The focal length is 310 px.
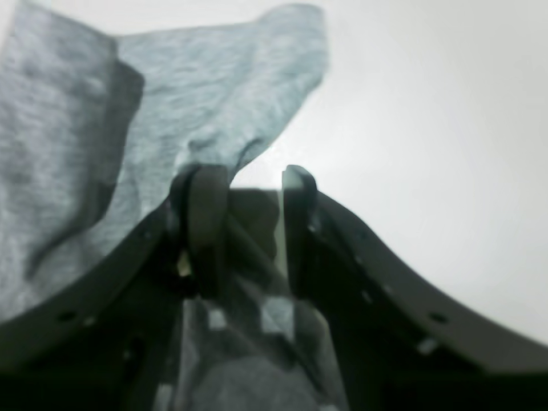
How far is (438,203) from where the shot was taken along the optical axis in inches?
5.12

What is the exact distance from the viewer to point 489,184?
5.13 inches

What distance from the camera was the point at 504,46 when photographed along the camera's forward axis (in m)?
0.13

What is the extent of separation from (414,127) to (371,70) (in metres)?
0.03

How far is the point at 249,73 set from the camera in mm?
115

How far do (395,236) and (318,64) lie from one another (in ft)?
0.25

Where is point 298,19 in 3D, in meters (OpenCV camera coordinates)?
(0.009, -0.070, 0.117)

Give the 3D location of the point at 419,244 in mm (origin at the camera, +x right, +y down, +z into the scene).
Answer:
(60, 16, 131)

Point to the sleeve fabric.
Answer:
(48,172)

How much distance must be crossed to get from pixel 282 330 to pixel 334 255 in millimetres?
56

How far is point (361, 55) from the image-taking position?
12.6 centimetres

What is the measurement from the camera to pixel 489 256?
0.13m

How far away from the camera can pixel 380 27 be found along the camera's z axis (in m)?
0.13

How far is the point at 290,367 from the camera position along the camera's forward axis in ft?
0.40

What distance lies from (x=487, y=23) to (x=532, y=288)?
112mm
